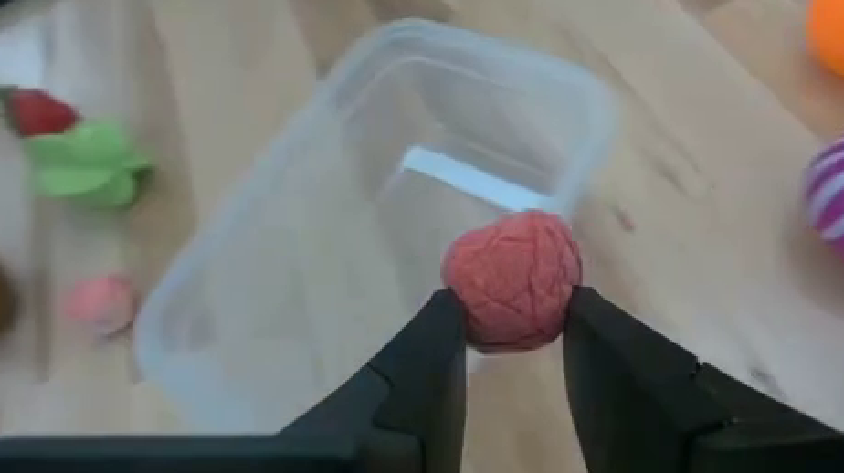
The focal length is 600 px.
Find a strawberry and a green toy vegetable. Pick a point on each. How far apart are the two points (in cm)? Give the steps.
Strawberry: pixel (39, 115), depth ≈ 36.3 cm
Green toy vegetable: pixel (92, 167), depth ≈ 30.5 cm
Gap in the image plane ≈ 7.8 cm
Depth gap = 36.3 − 30.5 = 5.8 cm
Straight-line distance = √(gap in the image plane² + depth gap²) = √(7.8² + 5.8²) = 9.7 cm
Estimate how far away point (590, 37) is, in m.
0.29
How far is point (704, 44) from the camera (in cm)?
26.8
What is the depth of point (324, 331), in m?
0.25
